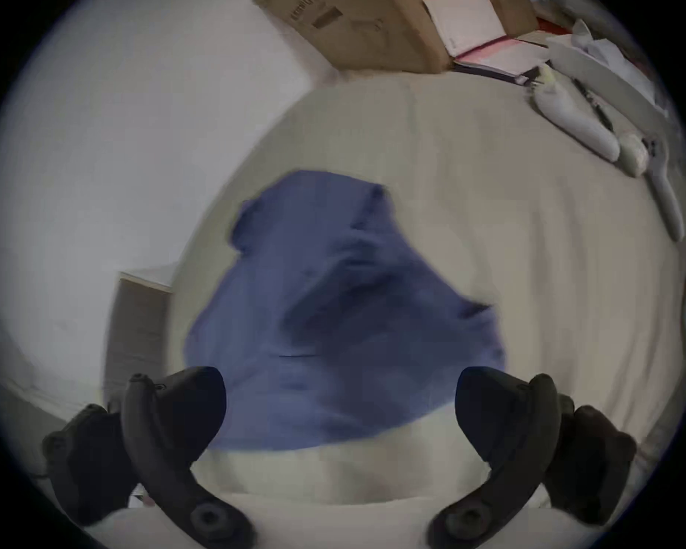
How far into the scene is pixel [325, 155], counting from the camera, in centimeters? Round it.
about 34 cm
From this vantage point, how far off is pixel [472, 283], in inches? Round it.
about 6 in
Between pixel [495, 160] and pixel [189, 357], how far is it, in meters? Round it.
about 0.71 m
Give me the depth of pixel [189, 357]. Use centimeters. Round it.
about 42 cm
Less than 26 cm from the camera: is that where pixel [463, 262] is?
yes
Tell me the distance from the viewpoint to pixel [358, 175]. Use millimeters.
about 274 mm
